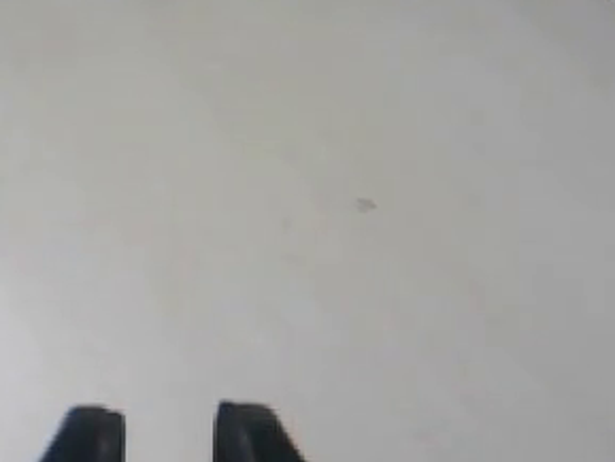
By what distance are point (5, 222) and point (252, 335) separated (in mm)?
101

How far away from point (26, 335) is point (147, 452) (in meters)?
0.060

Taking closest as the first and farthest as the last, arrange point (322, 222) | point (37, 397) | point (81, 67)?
1. point (37, 397)
2. point (322, 222)
3. point (81, 67)

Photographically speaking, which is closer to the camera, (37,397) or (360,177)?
(37,397)

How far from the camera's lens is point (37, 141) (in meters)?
0.405

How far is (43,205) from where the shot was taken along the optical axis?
15.04 inches

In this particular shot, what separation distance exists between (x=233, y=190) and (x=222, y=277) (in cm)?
4.5

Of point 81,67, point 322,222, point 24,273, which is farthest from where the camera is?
point 81,67

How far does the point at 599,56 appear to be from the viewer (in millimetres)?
497

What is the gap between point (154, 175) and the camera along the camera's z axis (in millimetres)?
401

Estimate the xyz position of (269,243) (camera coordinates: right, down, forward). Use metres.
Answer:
(-0.014, 0.005, 0.385)

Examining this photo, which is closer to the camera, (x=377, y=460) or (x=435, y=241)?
(x=377, y=460)

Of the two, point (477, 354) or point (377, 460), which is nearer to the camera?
point (377, 460)

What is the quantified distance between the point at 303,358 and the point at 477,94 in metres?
0.169

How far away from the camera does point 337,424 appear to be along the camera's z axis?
33.6 centimetres

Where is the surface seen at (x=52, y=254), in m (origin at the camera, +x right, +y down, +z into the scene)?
(-0.091, 0.008, 0.366)

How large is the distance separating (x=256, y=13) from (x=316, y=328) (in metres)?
0.186

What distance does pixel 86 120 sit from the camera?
1.371 ft

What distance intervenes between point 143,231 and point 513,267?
0.135 m

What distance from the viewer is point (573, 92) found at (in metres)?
0.475

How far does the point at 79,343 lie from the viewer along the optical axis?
0.341m

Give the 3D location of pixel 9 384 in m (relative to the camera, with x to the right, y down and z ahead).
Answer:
(-0.094, 0.049, 0.326)

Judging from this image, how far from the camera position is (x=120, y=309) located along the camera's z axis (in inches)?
13.91
